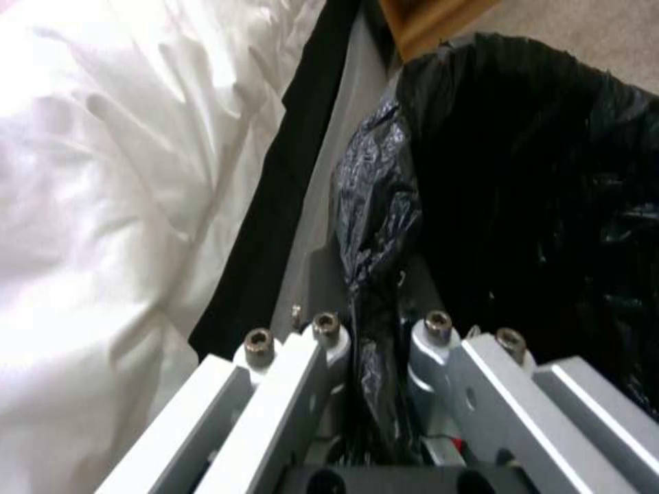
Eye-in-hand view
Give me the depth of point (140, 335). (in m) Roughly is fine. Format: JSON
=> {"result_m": 0.25}
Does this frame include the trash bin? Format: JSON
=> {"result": true}
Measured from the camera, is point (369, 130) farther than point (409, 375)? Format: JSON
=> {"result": true}
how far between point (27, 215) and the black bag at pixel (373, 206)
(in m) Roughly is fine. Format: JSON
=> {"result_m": 0.25}
